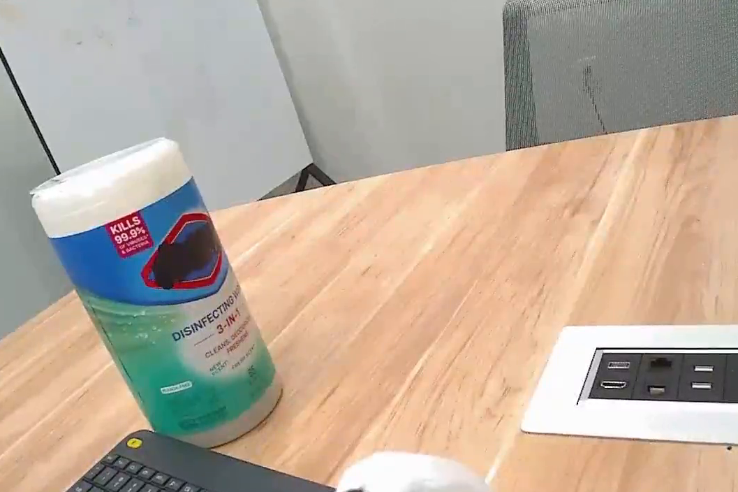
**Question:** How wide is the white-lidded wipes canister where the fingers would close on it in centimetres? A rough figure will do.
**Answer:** 10

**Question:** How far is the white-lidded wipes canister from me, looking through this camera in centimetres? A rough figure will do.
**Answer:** 42

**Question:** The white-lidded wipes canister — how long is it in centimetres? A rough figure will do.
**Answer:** 22

